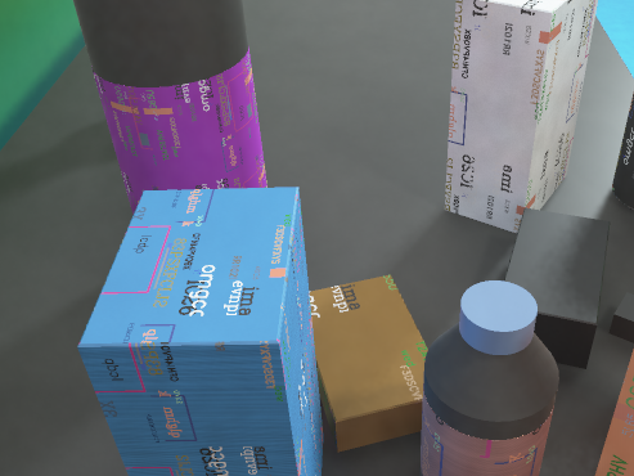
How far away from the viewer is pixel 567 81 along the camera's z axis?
1.593 ft

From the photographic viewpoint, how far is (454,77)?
476 millimetres

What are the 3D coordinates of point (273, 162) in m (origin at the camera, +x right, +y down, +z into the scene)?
(-0.037, -0.064, 0.613)

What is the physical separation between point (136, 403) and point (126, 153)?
0.695 feet

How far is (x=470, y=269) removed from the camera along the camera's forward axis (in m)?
0.486

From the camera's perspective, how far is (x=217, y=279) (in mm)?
244

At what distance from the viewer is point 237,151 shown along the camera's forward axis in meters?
0.422

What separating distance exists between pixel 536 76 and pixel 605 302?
149mm

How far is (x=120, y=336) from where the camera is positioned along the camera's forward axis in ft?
0.740

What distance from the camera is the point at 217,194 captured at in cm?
28.5

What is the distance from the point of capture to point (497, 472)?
303 millimetres

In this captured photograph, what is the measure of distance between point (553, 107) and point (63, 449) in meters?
0.367

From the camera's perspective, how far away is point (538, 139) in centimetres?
47.2

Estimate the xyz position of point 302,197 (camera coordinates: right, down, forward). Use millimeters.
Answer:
(-11, -32, 569)

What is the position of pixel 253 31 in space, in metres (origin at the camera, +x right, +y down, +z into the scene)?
(-0.073, -0.239, 0.847)
